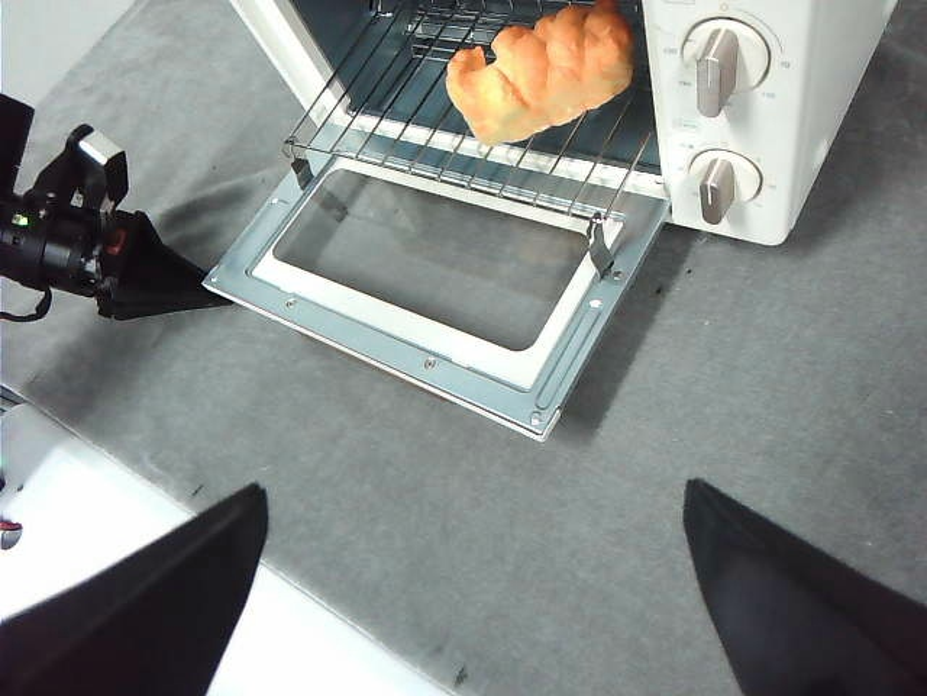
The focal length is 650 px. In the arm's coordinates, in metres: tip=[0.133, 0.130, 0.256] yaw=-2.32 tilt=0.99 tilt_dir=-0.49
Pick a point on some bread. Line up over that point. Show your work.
Bread: at (555, 71)
Spot straight below the gripper: (654, 663)
Offset right in the image ≈ 0.003 m
Offset up in the image ≈ 0.272 m
Image right, in the arm's axes = (cos(yaw), sin(yaw)) = (cos(-2.32), sin(-2.32)) = (-0.681, -0.732)
Image up, in the arm's axes = (-sin(yaw), cos(yaw)) = (0.732, -0.681)
Move = offset right * image right + offset up * image up = 0.003 * (-0.681, -0.732) + 0.272 * (0.732, -0.681) = (0.197, -0.187) m
Goal = tip + move = (0.133, 0.130) + (0.197, -0.187) = (0.330, -0.057) m
Distance to move = sqrt(0.197^2 + (-0.187)^2) = 0.272 m
Already lined up (within 0.02 m)? 0.272 >= 0.02, so no
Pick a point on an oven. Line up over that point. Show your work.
Oven: at (461, 264)
Spot straight below the gripper: (654, 663)
Offset right in the image ≈ -0.097 m
Offset up in the image ≈ 0.257 m
Image right, in the arm's axes = (cos(yaw), sin(yaw)) = (cos(-2.32), sin(-2.32)) = (-0.681, -0.732)
Image up, in the arm's axes = (-sin(yaw), cos(yaw)) = (0.732, -0.681)
Move = offset right * image right + offset up * image up = -0.097 * (-0.681, -0.732) + 0.257 * (0.732, -0.681) = (0.254, -0.104) m
Goal = tip + move = (0.133, 0.130) + (0.254, -0.104) = (0.387, 0.026) m
Distance to move = sqrt(0.254^2 + (-0.104)^2) = 0.274 m
Already lined up (within 0.02 m)? 0.274 >= 0.02, so no
